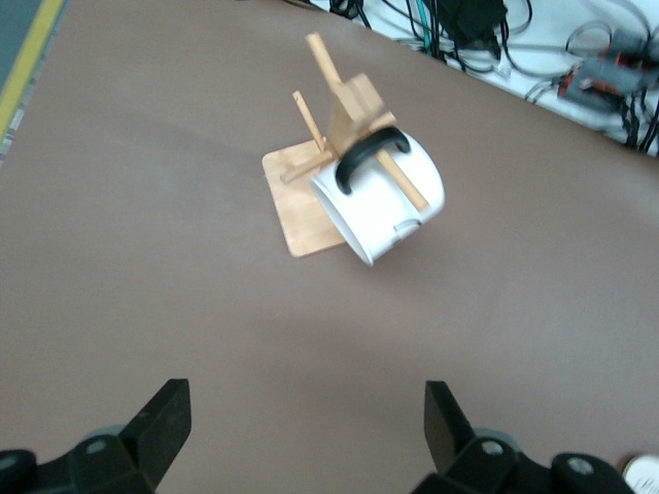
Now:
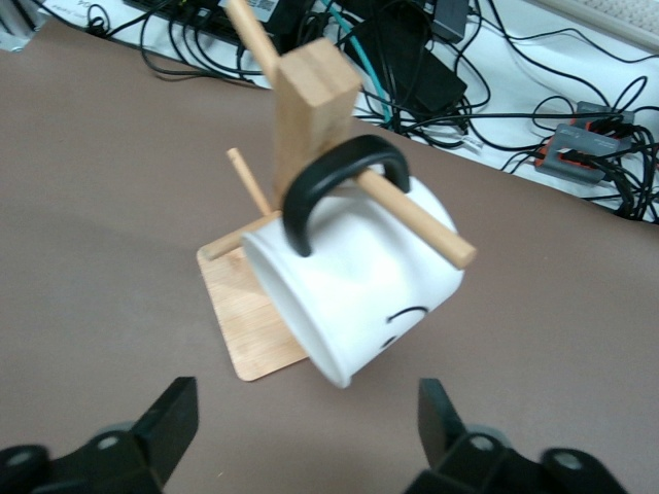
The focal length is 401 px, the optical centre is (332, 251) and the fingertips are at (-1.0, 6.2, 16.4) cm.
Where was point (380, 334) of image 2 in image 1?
[390, 237]
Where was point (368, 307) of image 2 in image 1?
[382, 221]
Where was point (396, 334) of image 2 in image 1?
[402, 237]
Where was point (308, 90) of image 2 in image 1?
[350, 109]
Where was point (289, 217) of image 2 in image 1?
[339, 174]
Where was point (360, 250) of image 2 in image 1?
[378, 191]
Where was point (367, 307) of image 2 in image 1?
[382, 221]
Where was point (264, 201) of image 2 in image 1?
[317, 133]
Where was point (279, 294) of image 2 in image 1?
[331, 211]
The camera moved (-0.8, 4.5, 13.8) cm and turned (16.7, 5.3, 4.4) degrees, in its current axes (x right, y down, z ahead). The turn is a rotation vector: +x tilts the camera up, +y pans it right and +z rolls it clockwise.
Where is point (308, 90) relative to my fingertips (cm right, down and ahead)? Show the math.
Match in image 1: (350, 109)
Lens distortion: small
With the camera's turn undone = (350, 109) rotated by (-16.7, -5.3, -4.4) degrees = (307, 232)
Shift in y = 232 - 90 = 142 px
Pixels from centre = 232 - 251 = -19 px
Depth = (focal length · move down - pixels from centre · move ahead) / shift = (401 · 4.5 - (-19) · 13.8) / 142 = (1804.5 - (-262.2)) / 142 = 2066.7 / 142 = 14.6 cm
Right of the camera = (x - centre x) · depth / focal length = (308 - 332) · 14.6 / 401 = -0.9 cm
Down from the camera = (y - centre y) · depth / focal length = (90 - 251) · 14.6 / 401 = -5.9 cm
Offset = (right, down, depth) - fingertips = (-0.9, -5.9, 14.6) - (-1.0, 6.2, 16.4) = (0.1, -12.1, -1.8) cm
Would closing now pinch that exact spot? no
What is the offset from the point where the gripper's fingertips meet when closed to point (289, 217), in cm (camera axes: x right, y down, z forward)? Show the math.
Match in image 1: (339, 174)
Lens distortion: small
With the camera's turn undone = (339, 174) rotated by (-16.7, -5.3, -4.4) degrees = (300, 293)
Shift in y = 293 - 217 = 76 px
Pixels from centre = 293 - 251 = 42 px
Depth = (focal length · move down - pixels from centre · move ahead) / shift = (401 · 4.5 - 42 · 13.8) / 76 = (1804.5 - 579.6) / 76 = 1224.9 / 76 = 16.1 cm
Right of the camera = (x - centre x) · depth / focal length = (289 - 332) · 16.1 / 401 = -1.7 cm
Down from the camera = (y - centre y) · depth / focal length = (217 - 251) · 16.1 / 401 = -1.4 cm
Offset = (right, down, depth) - fingertips = (-1.7, -1.4, 16.1) - (-1.0, 6.2, 16.4) = (-0.7, -7.6, -0.3) cm
Would closing now pinch that exact spot? no
